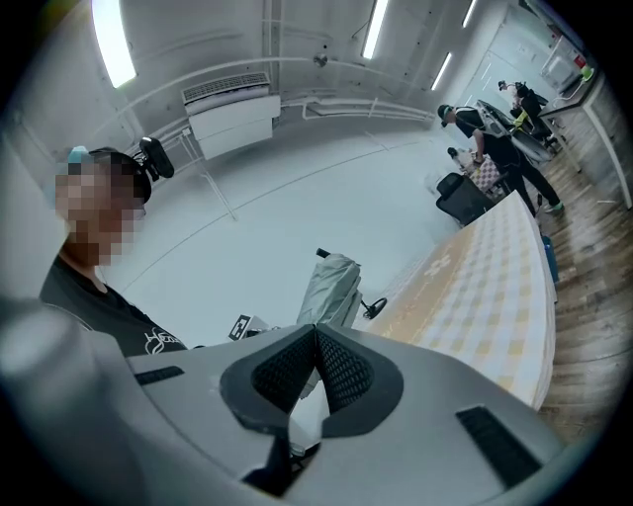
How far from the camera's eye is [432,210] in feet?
5.415

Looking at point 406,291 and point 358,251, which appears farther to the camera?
point 358,251

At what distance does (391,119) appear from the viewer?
2.852 metres

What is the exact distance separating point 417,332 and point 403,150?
9.933ft

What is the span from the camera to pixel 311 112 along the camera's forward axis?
1523 millimetres

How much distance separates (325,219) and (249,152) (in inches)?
53.49

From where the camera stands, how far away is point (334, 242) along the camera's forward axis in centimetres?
127.9

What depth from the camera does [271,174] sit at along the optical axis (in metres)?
1.492

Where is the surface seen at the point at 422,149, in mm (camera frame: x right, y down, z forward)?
(2299, -2183, 2442)

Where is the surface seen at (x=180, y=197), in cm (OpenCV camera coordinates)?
(-146.1, -58.3, 123.5)

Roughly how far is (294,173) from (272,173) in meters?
0.240

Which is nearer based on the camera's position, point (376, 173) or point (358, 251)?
point (358, 251)

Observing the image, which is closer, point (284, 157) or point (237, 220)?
point (237, 220)

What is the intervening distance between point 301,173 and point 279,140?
0.768m

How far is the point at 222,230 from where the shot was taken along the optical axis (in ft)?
3.868

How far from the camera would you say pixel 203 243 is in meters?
1.111

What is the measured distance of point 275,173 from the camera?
4.941ft
